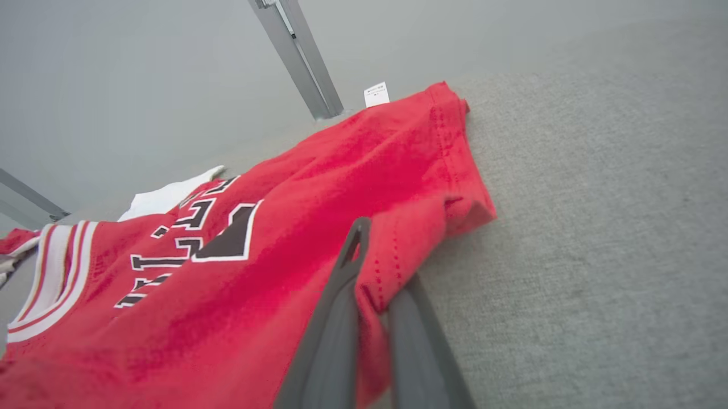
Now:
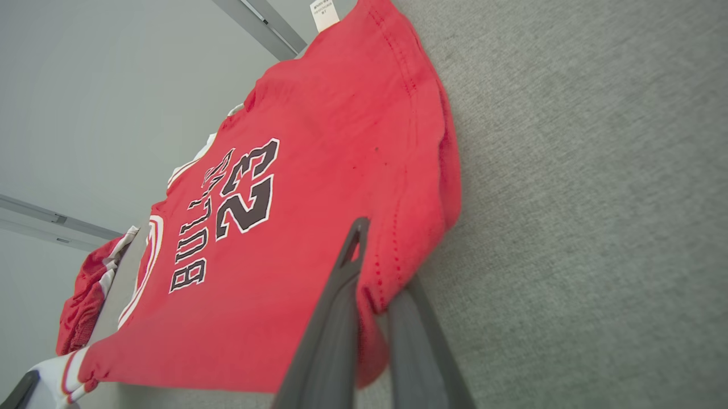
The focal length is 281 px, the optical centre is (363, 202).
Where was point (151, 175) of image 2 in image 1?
[107, 151]
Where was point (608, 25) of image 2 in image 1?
out of view
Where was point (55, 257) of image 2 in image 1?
out of view
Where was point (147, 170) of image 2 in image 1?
[104, 145]
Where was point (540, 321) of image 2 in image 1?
out of view
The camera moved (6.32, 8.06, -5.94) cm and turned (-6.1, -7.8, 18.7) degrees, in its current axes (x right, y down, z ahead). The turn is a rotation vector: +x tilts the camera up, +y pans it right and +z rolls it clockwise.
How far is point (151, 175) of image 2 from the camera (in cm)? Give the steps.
Same point in image 1: (107, 151)
Lens distortion: too large to triangulate
Depth: about 86.3 cm
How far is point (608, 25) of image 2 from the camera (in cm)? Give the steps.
Same point in image 1: out of view, so can't triangulate
Depth: about 11.7 cm
